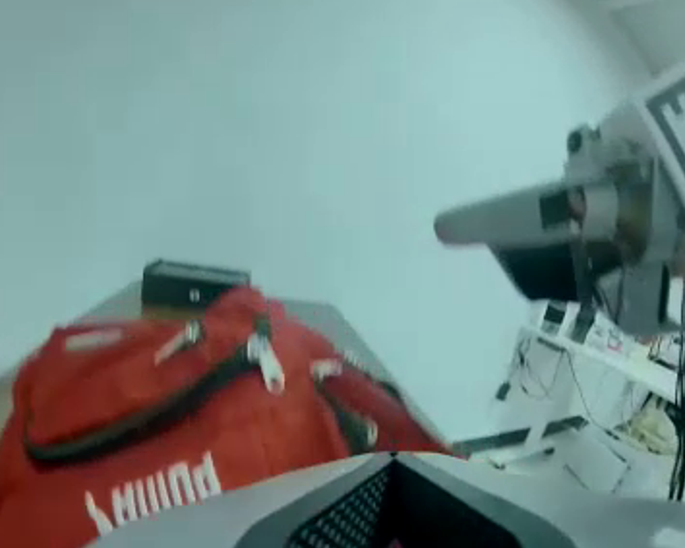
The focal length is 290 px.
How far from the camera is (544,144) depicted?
1.056 meters

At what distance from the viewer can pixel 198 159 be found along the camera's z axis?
0.760 metres

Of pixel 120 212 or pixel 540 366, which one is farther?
pixel 540 366

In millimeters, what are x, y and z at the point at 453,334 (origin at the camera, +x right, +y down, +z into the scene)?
(452, 240, 1113)

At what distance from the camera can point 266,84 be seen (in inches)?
29.98

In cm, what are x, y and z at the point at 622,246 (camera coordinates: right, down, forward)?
(15.0, -2.0, 11.9)

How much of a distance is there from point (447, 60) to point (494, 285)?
2.873ft

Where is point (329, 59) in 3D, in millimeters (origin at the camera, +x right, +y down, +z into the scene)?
(-50, -634, 785)

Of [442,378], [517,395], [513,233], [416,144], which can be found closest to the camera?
[513,233]

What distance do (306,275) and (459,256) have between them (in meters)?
0.570

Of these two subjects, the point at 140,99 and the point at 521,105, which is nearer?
the point at 140,99

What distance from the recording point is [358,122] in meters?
0.849

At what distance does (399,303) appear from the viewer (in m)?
1.009

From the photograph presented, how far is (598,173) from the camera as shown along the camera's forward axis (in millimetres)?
129

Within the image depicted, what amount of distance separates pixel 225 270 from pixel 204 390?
2.066ft

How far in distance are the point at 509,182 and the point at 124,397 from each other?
1274mm

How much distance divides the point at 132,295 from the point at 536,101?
5.085 ft

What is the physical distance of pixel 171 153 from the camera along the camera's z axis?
73.8cm

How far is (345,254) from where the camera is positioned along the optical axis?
920 mm

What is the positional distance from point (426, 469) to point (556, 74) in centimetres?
162.4

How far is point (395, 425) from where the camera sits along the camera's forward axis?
216 mm

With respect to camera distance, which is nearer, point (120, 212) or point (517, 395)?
point (120, 212)

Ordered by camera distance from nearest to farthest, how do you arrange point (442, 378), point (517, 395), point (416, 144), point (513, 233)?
point (513, 233) < point (416, 144) < point (442, 378) < point (517, 395)
